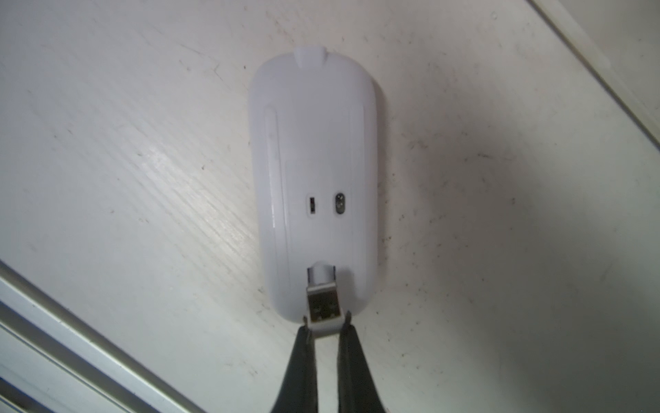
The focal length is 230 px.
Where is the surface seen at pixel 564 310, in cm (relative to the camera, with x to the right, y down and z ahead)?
(15.6, 6.5, 15.3)

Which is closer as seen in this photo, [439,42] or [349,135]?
[349,135]

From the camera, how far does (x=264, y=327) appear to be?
0.126 metres

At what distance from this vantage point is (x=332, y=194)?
0.300 ft

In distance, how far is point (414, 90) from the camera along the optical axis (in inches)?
4.65

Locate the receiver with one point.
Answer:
(323, 304)

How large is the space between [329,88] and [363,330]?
0.396 ft

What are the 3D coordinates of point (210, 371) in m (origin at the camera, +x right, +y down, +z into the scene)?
(-0.065, 0.084, 0.126)

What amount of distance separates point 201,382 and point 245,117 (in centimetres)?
13.3

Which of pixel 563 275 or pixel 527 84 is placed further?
pixel 563 275

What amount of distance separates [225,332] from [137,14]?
143 mm

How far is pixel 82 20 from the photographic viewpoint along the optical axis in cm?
9.5

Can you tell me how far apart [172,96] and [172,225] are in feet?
0.183

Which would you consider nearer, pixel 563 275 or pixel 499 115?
pixel 499 115

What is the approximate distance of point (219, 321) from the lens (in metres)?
0.122

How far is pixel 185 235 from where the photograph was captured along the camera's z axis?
0.113m

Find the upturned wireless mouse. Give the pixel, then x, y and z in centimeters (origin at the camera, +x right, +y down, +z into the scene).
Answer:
[314, 143], at (-0.6, -2.2, 9.1)

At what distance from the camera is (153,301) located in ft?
0.381

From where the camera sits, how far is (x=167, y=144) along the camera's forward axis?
4.19 inches
